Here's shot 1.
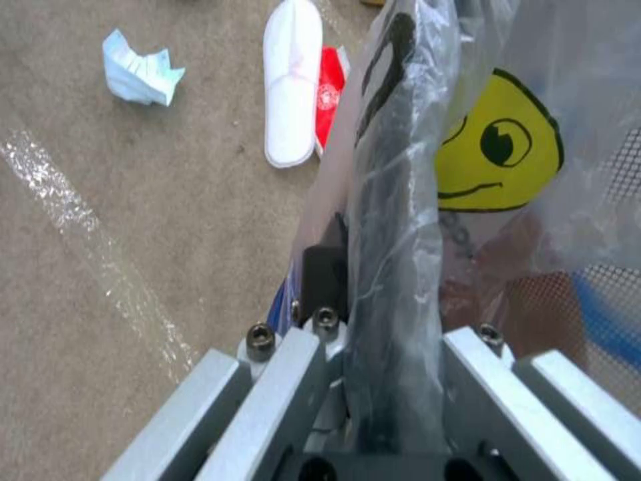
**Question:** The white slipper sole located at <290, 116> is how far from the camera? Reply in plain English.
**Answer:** I'd say 55.9 cm.

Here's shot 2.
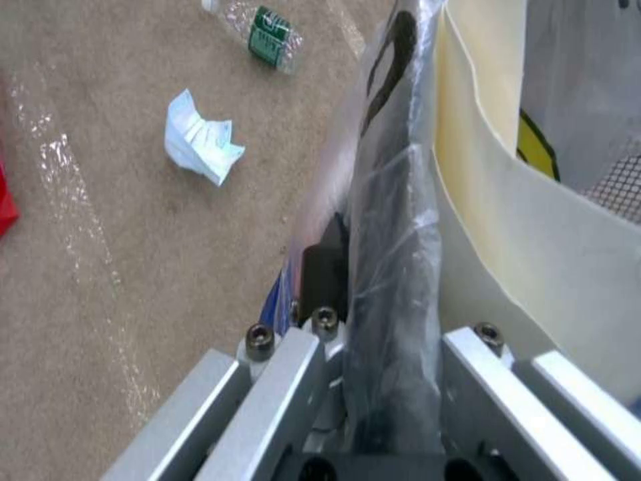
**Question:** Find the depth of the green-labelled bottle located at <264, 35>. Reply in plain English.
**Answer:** I'd say 53.9 cm.

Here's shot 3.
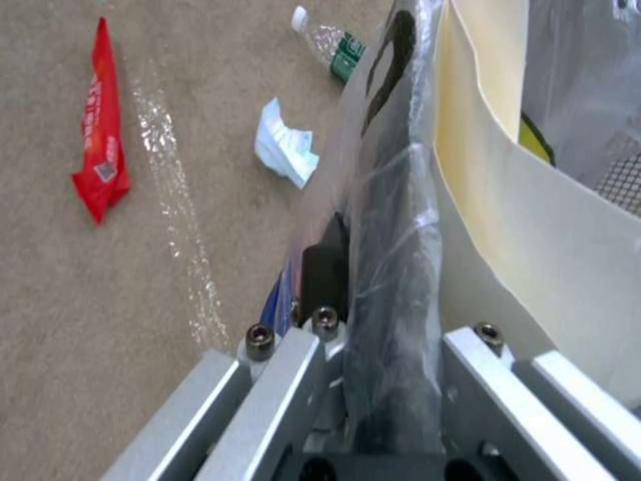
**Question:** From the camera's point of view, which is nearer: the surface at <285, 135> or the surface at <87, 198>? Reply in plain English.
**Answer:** The surface at <87, 198> sits closer.

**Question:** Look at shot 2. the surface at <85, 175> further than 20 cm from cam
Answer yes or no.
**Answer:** Yes

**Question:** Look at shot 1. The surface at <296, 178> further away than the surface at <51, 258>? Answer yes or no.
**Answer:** Yes

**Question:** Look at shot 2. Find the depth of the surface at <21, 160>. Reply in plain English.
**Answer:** Depth: 41.9 cm.

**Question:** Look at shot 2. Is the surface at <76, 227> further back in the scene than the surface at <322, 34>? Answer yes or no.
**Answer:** No

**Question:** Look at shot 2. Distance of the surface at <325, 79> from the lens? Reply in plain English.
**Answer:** About 62.7 cm from the camera.

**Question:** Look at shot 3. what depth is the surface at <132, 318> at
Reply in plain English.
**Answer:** The surface at <132, 318> sits about 40.7 cm away.

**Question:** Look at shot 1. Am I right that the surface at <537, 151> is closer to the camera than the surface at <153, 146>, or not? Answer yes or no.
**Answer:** Yes

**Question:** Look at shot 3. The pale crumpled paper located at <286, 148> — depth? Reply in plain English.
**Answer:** Around 52.7 cm.

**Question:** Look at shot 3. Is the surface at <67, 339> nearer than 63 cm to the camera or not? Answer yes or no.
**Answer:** Yes

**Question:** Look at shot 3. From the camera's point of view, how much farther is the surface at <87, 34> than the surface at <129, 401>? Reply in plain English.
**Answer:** About 12.7 cm further away.

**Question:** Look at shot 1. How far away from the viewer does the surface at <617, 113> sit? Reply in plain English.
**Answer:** About 13.8 cm from the camera.

